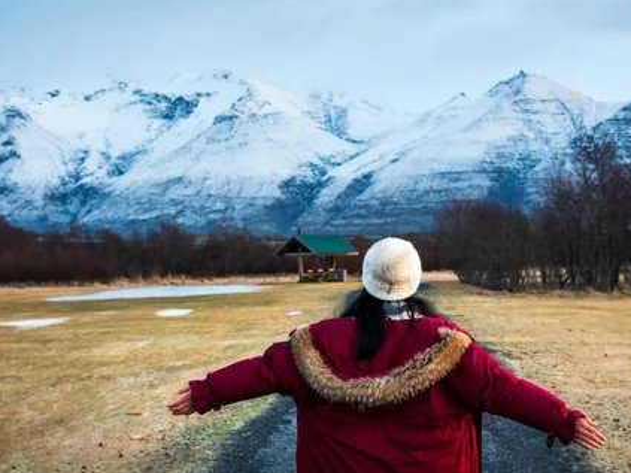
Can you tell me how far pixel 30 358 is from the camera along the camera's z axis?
59.5 ft

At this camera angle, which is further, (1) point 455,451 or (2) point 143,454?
(2) point 143,454

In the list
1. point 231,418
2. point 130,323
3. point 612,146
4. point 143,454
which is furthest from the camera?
point 612,146

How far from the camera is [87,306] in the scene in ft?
131

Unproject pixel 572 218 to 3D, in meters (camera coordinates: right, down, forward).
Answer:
(16.21, -1.13, 48.96)

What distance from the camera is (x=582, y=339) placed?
2027 cm

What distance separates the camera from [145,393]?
13.1 metres

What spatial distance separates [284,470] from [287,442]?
1299 millimetres

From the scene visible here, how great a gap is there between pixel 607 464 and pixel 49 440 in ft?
21.5

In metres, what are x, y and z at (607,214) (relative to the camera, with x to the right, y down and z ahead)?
(18.33, -1.40, 48.50)

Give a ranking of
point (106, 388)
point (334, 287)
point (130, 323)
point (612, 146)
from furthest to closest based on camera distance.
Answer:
point (334, 287)
point (612, 146)
point (130, 323)
point (106, 388)

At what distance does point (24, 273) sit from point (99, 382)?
2752 inches

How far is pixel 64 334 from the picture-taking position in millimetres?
23920

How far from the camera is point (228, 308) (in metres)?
35.8

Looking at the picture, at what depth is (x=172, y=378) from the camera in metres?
14.6

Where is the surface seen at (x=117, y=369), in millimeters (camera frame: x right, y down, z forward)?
(-4015, 2694, 16086)

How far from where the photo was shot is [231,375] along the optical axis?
12.7 ft

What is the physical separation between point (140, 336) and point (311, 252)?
55963 mm

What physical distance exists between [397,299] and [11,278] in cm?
8137

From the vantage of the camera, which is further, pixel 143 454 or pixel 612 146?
pixel 612 146

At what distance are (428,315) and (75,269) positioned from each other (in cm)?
8047

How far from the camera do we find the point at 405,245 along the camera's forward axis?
3983 millimetres

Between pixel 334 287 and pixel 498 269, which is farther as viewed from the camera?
pixel 334 287
